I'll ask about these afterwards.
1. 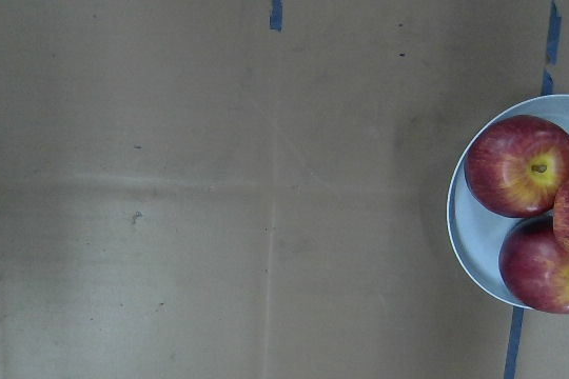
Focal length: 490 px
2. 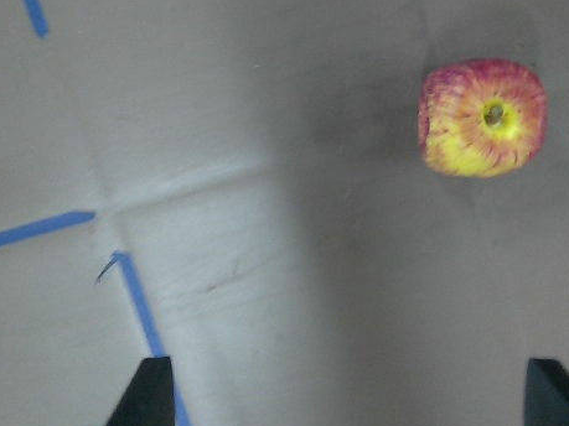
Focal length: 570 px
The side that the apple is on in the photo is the right.
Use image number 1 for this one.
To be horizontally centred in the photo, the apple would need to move left.
